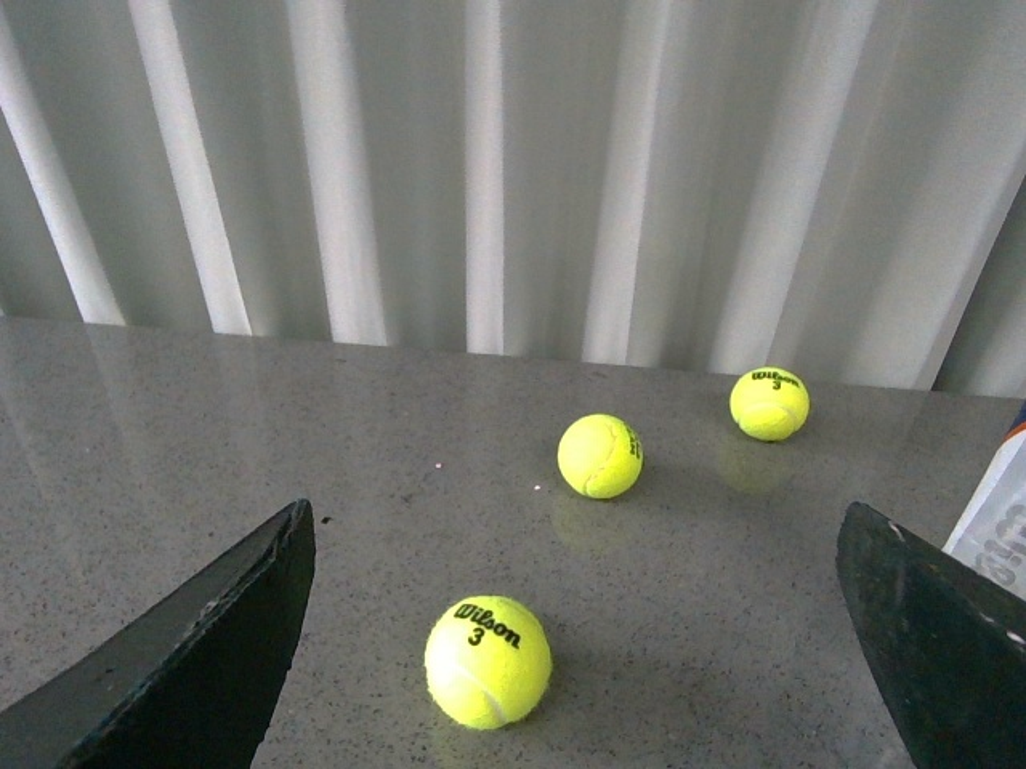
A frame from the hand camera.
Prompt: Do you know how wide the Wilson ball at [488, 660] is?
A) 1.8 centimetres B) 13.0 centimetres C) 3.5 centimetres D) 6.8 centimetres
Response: D)

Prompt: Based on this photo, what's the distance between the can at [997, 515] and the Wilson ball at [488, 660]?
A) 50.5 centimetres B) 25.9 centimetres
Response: B)

